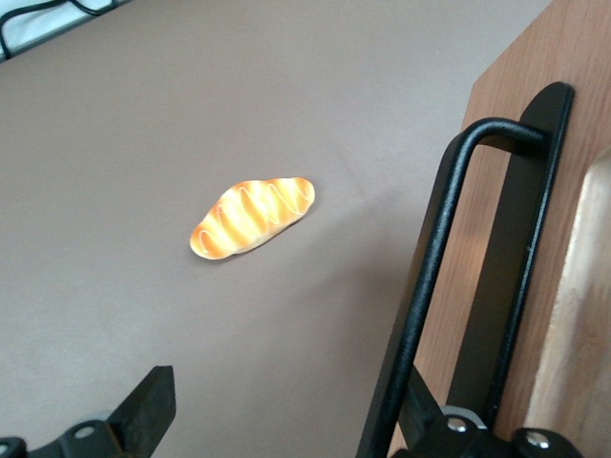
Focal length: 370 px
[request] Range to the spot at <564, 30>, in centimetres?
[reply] Somewhere near 15.3 cm.
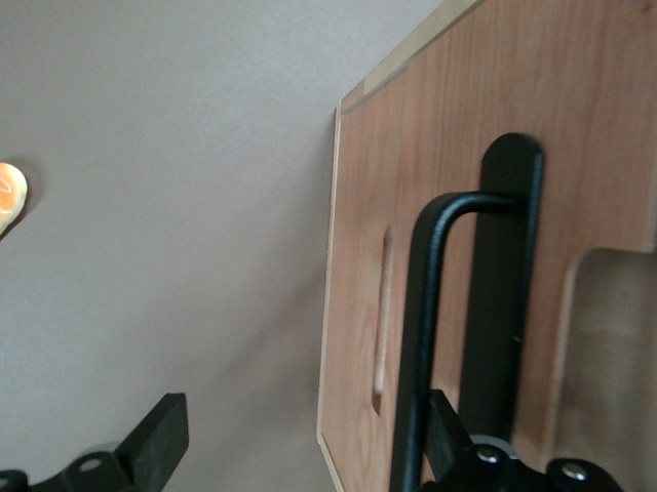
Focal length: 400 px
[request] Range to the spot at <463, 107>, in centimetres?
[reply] Somewhere near 17.0 cm.
